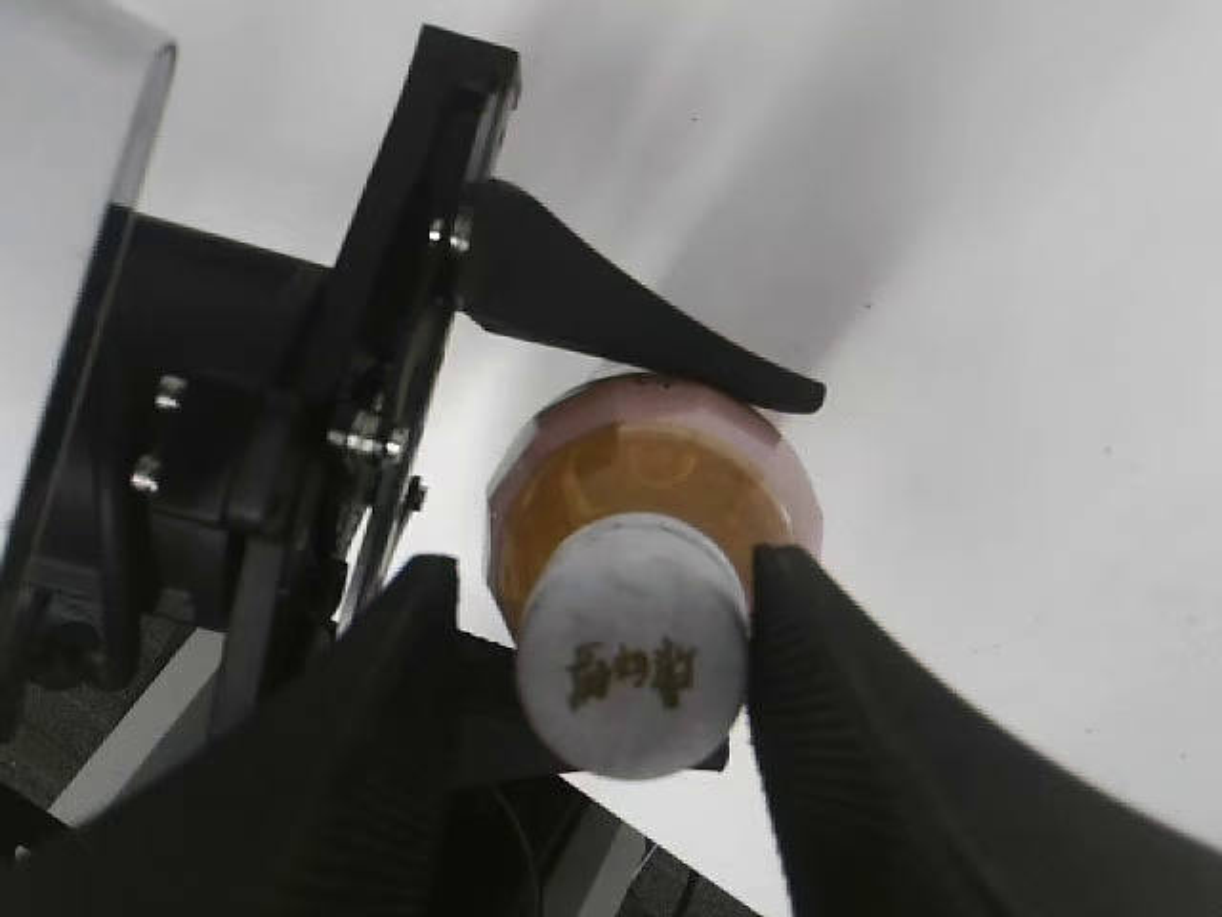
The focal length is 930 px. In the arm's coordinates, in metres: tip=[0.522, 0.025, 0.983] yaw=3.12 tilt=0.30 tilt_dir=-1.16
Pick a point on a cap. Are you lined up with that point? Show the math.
Cap: at (631, 665)
Going straight down, the gripper lands at: (606, 620)
Offset right in the image ~ 0.004 m
Offset up in the image ~ -0.004 m
Image right, in the arm's axes = (cos(yaw), sin(yaw)) = (cos(3.12), sin(3.12)) = (-1.000, 0.022)
Image up, in the arm's axes = (-sin(yaw), cos(yaw)) = (-0.022, -1.000)
Move = offset right * image right + offset up * image up = 0.004 * (-1.000, 0.022) + (-0.004) * (-0.022, -1.000) = (-0.004, 0.004) m
Goal = tip + move = (0.522, 0.025) + (-0.004, 0.004) = (0.518, 0.029) m
Length of the move = sqrt((-0.004)**2 + 0.004**2) = 0.006 m
Lined up (within 0.02 m)? 0.006 < 0.02, so yes
